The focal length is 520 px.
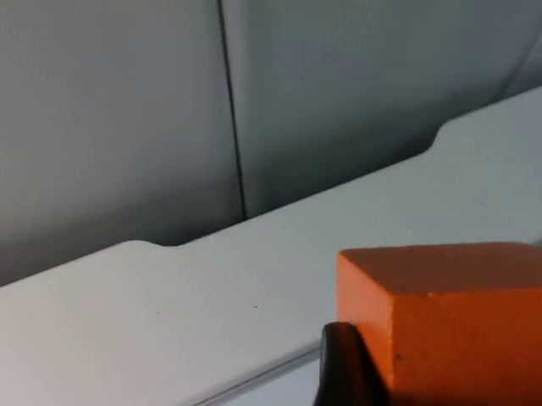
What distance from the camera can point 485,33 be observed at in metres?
0.592

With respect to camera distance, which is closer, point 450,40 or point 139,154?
point 139,154

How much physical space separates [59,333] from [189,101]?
283 millimetres

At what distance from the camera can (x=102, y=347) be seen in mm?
548

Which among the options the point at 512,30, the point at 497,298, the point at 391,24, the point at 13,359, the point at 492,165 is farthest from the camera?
the point at 492,165

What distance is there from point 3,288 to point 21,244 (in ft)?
0.174

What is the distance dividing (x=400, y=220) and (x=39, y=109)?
1.311ft

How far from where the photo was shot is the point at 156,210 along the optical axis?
2.102 ft

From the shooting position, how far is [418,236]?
0.605 meters

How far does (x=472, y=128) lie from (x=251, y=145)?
11.69 inches

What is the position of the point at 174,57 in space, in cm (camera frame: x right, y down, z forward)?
(-8.3, -13.1, 43.9)

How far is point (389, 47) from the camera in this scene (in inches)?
21.29

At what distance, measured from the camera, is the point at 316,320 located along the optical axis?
0.559 metres

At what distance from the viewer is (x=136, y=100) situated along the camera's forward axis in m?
0.467

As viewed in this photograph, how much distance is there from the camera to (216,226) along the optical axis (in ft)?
2.389

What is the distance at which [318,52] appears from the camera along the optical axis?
1.649ft

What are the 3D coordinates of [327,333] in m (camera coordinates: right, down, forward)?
(0.011, 0.025, 0.108)

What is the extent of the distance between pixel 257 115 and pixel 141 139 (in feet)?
0.400

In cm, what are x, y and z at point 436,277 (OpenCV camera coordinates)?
(3.3, 1.3, 10.5)

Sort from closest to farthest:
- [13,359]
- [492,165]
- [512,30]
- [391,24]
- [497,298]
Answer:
[497,298] → [391,24] → [13,359] → [512,30] → [492,165]

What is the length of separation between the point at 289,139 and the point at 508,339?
0.535 meters

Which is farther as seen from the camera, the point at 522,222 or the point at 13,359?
the point at 522,222

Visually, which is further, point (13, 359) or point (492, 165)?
point (492, 165)
